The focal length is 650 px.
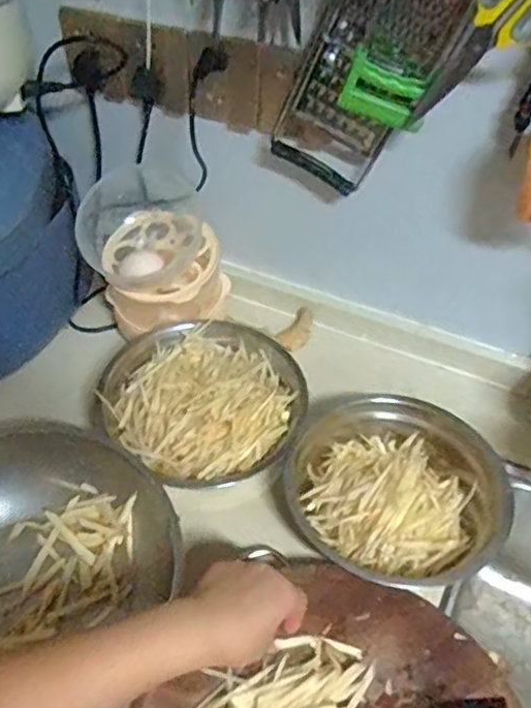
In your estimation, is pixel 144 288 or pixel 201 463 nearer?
pixel 201 463

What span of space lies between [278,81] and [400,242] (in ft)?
0.820

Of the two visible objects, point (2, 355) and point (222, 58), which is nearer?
point (222, 58)

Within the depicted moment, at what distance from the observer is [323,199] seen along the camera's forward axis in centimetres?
78.1

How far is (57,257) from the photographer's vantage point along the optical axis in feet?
2.484

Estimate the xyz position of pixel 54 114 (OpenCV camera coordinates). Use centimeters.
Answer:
(-27.0, -30.4, 81.4)

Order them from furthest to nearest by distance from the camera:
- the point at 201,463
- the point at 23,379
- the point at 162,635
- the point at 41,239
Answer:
1. the point at 23,379
2. the point at 41,239
3. the point at 201,463
4. the point at 162,635

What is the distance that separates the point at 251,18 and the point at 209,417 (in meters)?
0.383

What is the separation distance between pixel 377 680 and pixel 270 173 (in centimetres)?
54.6

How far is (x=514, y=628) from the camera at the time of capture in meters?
0.832

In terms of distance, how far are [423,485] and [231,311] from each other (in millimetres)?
339

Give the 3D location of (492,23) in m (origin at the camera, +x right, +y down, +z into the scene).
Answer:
(0.171, -0.253, 0.538)

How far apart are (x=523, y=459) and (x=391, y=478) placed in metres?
0.214

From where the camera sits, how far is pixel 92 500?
0.672m

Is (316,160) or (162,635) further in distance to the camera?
(316,160)

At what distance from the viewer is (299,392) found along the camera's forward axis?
28.32 inches

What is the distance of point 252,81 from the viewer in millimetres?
683

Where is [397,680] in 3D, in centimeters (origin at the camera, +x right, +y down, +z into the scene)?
(10.9, 27.5, 55.0)

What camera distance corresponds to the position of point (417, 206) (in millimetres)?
797

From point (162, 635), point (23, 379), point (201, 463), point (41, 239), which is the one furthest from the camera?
point (23, 379)

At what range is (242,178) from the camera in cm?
78.2

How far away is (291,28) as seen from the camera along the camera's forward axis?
0.633 m

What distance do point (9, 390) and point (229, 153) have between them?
400 millimetres
